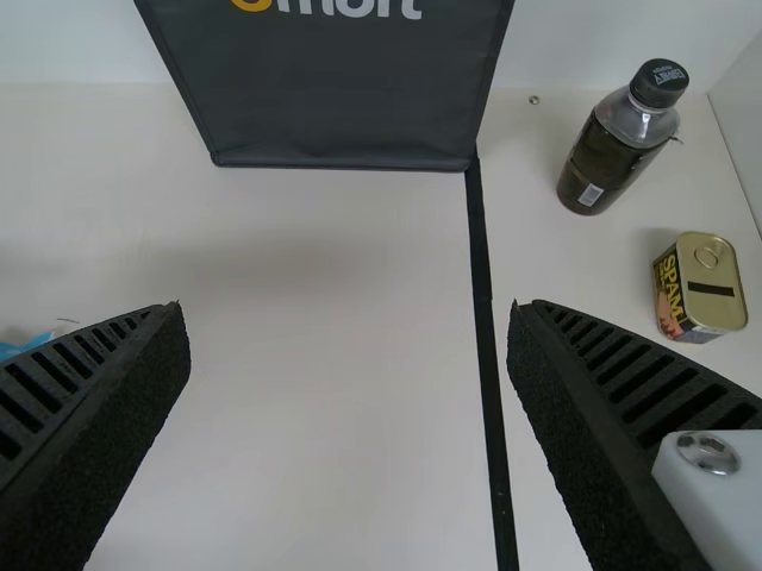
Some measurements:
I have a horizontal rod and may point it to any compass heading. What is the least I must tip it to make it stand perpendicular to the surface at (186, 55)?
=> 1°
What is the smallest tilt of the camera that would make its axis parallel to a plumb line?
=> 25°
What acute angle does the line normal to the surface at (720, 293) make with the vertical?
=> 0°
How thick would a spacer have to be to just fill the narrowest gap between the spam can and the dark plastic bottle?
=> 68 mm
